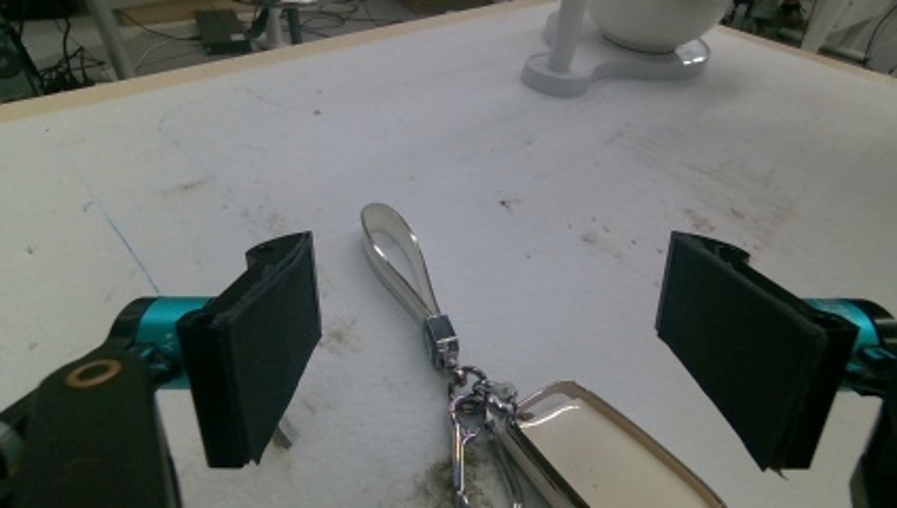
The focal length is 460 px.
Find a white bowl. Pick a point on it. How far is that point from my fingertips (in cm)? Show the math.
Where the fingertips would meet: at (488, 284), depth ≈ 11.4 cm
White bowl: at (648, 26), depth ≈ 40.8 cm
Ahead = object depth - fingertip depth = 40.8 - 11.4 = 29.4 cm
Right of the fingertips ≈ 16.9 cm
Down from the fingertips ≈ -21.1 cm
Distance = sqrt(ahead^2 + right^2 + down^2) = sqrt(29.4^2 + 16.9^2 + (-21.1)^2) = 39.9 cm
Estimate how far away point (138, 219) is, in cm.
23.2
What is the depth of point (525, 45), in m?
0.464
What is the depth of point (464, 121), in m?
0.335
